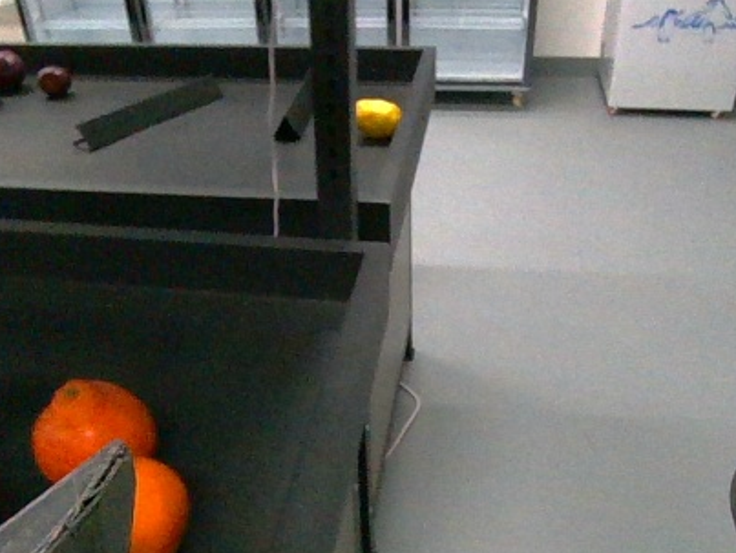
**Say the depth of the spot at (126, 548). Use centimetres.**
9.5 cm.

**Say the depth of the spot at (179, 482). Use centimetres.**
54.3 cm.

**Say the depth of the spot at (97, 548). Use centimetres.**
8.5 cm.

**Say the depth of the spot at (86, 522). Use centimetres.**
8.2 cm.

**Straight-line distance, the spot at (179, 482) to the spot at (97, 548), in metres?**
0.488 m.

